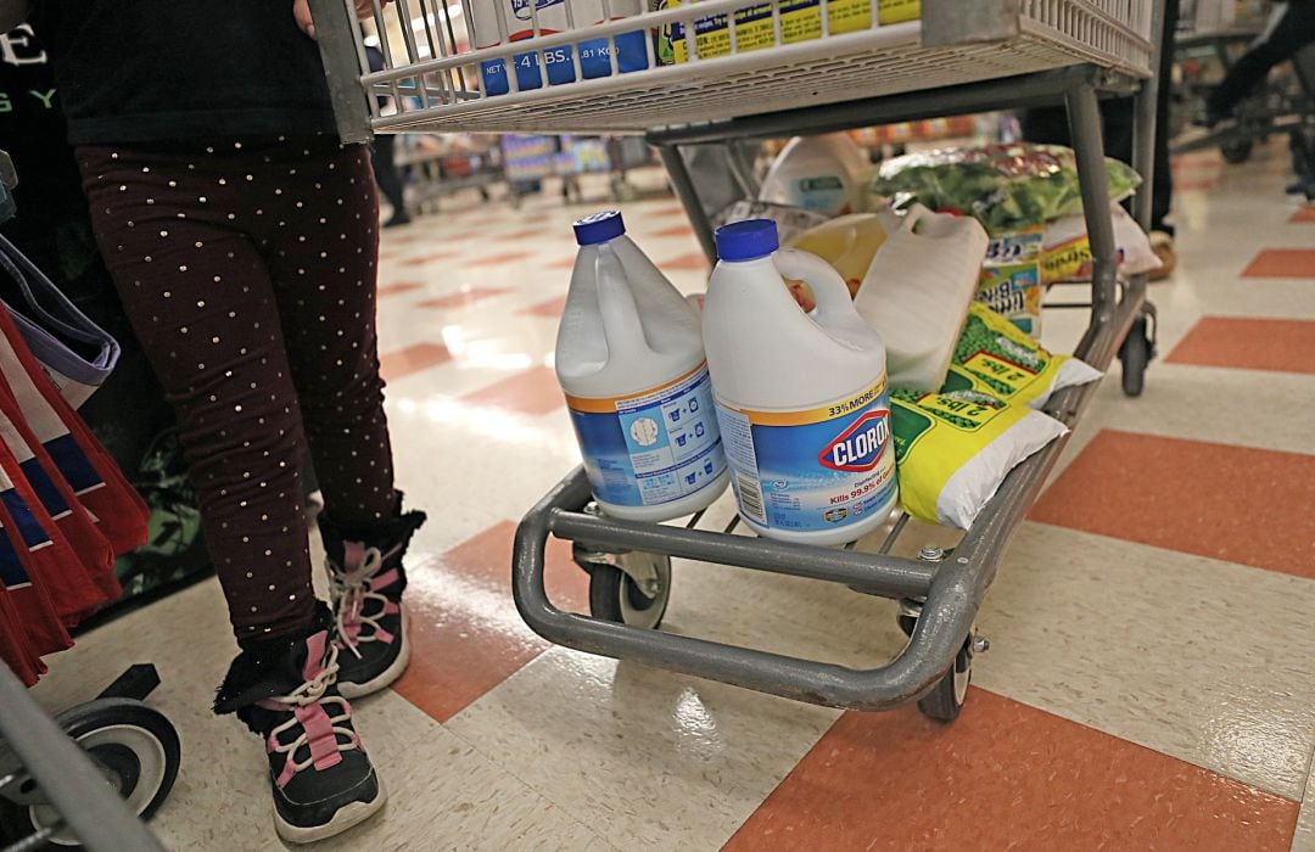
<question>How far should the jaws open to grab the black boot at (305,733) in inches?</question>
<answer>3.3 inches</answer>
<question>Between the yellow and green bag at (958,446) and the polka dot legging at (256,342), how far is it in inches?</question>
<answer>25.5 inches</answer>
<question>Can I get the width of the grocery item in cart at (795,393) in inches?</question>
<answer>5.8 inches</answer>
